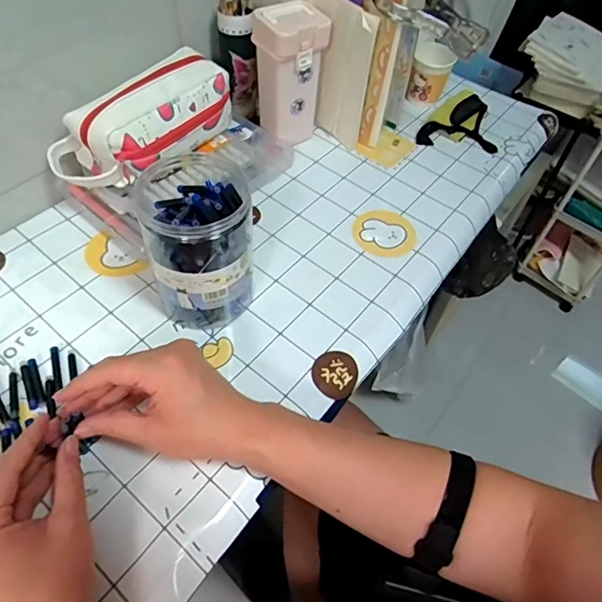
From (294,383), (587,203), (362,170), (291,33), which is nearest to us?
(294,383)

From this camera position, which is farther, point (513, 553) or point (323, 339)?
point (323, 339)

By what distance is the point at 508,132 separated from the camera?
75.1 cm

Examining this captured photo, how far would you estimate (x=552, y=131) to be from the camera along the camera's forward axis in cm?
79.2

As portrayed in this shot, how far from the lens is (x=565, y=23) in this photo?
3.909 feet

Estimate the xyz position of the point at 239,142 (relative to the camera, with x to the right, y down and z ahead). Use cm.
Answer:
(-8.0, -20.6, 61.6)

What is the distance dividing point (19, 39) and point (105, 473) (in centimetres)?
41.6

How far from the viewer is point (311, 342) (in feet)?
1.671

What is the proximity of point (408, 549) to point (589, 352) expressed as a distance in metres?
1.440

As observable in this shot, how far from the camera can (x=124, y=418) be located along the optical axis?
395 millimetres

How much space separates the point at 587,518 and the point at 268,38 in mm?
566

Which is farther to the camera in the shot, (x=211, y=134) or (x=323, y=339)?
(x=211, y=134)

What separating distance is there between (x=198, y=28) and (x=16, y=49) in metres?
0.235

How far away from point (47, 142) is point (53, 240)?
0.363 feet

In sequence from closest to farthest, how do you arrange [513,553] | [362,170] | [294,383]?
[513,553], [294,383], [362,170]

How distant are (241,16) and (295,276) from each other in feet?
1.104

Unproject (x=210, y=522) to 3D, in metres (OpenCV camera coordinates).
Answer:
(-0.073, 0.177, 0.408)

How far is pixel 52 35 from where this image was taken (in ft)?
1.585

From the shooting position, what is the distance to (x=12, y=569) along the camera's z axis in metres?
0.314

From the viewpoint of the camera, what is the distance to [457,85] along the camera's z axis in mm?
837

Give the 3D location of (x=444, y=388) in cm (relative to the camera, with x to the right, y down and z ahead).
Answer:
(47.7, 28.6, 162.7)

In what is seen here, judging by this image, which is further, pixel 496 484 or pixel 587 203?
pixel 587 203

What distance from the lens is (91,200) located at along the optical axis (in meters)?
0.571
